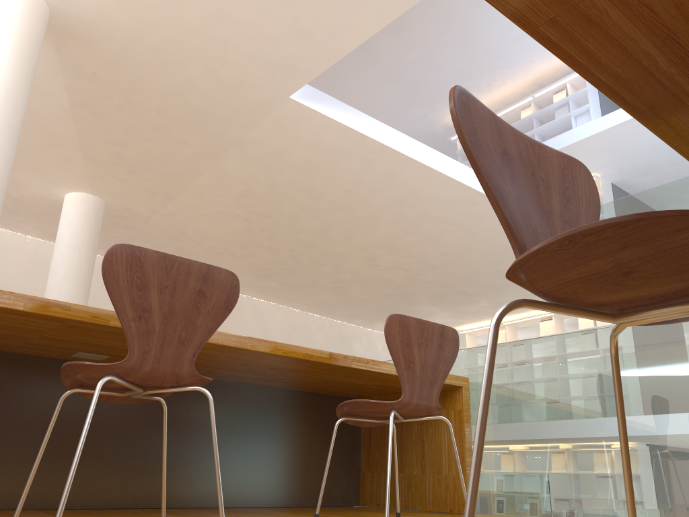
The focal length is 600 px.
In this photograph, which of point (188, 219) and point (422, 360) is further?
point (188, 219)

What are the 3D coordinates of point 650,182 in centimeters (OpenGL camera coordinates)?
(498, 123, -969)

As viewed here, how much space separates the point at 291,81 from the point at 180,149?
4.97 ft

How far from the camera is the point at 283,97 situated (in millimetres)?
5032

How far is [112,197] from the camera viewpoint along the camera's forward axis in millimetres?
6638

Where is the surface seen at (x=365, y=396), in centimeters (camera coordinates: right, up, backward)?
(11, -75, -323)

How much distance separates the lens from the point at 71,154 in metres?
5.81

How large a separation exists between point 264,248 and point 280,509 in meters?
5.45

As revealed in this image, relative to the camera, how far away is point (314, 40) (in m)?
4.43

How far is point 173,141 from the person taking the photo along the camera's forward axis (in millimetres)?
5615

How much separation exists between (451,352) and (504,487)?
85cm

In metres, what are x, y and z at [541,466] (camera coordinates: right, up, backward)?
(0.85, -0.89, -2.57)

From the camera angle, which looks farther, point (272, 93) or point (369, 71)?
point (369, 71)

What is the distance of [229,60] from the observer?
15.1ft

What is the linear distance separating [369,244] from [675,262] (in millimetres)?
7020

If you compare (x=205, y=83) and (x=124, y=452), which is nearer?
(x=124, y=452)

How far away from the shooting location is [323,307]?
32.9 feet

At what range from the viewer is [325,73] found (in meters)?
10.6

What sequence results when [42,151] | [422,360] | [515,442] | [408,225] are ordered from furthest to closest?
[408,225], [42,151], [515,442], [422,360]

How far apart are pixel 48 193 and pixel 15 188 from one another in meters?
0.33

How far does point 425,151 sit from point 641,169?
5161 millimetres

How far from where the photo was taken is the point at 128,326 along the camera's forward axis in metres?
1.50

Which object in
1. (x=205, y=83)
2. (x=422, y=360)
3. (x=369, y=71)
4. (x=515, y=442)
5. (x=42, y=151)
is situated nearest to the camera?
(x=422, y=360)
